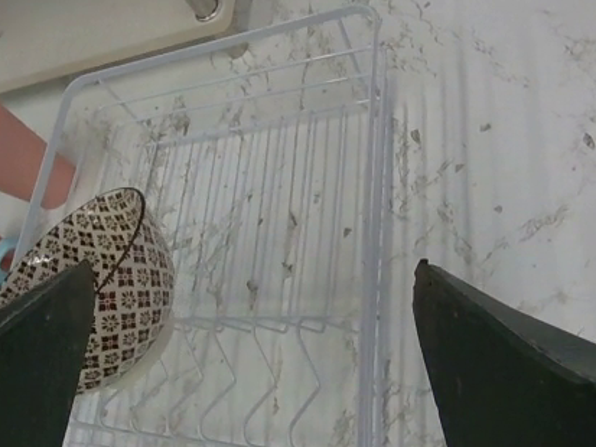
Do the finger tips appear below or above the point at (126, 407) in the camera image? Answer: above
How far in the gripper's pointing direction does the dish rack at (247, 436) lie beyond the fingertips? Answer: roughly 6.2 cm
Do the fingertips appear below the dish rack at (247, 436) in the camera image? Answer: no
